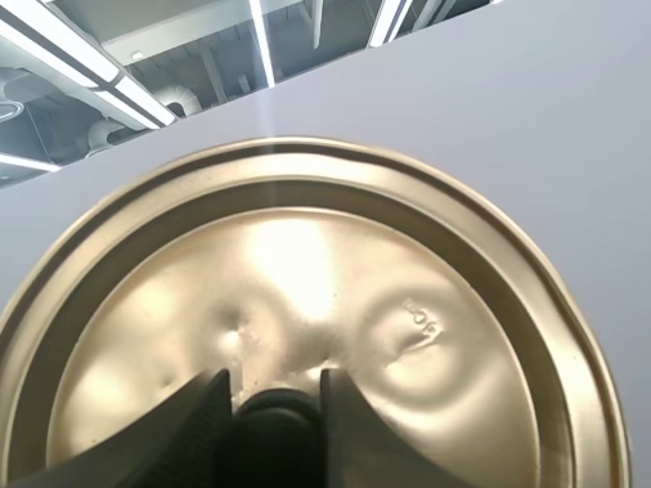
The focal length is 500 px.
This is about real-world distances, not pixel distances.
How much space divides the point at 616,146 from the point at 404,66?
0.531 feet

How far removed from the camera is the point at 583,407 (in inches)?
4.96

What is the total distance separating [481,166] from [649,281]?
0.133 meters

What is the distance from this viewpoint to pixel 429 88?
37.0 cm

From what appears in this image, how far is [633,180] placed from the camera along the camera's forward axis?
1.123 feet

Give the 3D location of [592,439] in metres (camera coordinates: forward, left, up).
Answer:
(0.123, -0.068, -0.050)

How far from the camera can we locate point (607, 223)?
33.5cm

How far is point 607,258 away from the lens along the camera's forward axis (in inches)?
12.94

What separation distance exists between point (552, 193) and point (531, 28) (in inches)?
5.42

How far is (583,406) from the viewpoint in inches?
4.96

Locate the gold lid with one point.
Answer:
[295, 331]

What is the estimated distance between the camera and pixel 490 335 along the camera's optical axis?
139 millimetres

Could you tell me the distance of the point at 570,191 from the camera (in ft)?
1.125

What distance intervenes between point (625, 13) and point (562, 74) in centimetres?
7.8

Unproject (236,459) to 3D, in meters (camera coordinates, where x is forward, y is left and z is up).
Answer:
(0.106, 0.019, -0.046)
